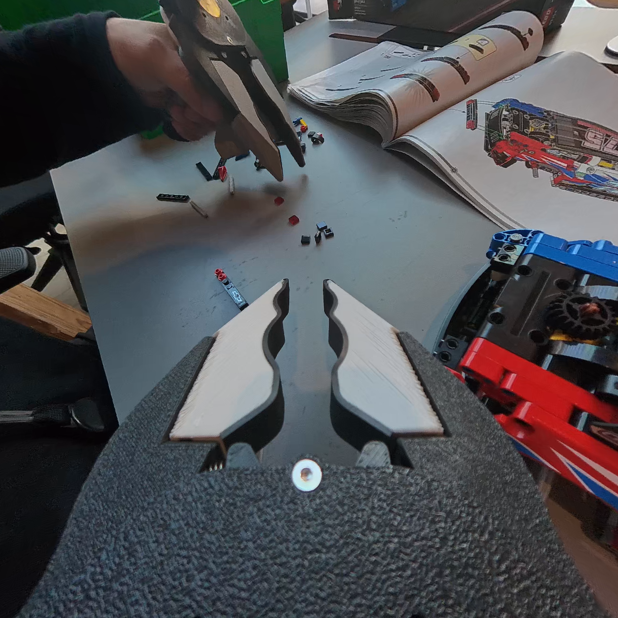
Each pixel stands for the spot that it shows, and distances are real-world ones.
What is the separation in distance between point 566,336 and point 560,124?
243 mm

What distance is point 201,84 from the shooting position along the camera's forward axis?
0.703ft

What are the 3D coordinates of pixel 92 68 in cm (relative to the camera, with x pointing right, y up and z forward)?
(-19.9, 22.2, 23.9)

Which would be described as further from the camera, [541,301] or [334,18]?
[334,18]

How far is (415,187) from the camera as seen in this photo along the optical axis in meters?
0.249

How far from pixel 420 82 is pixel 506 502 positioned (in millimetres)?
336

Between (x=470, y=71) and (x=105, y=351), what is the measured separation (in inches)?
17.18

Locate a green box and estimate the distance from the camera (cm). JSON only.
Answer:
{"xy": [267, 33], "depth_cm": 39.1}

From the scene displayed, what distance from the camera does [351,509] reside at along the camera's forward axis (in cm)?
4.7

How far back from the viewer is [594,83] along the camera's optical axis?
0.790 ft

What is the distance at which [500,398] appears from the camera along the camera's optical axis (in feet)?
0.369

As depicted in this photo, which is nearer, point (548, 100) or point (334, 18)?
point (548, 100)

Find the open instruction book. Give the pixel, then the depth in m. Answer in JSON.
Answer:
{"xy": [468, 117], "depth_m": 0.247}

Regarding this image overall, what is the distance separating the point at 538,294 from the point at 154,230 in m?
0.346

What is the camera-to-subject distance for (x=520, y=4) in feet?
1.098

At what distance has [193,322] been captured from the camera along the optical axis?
21.9cm

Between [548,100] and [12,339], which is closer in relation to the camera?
[12,339]

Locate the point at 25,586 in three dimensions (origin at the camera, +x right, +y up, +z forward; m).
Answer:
(-0.145, -0.143, 0.133)

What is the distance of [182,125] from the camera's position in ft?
0.884
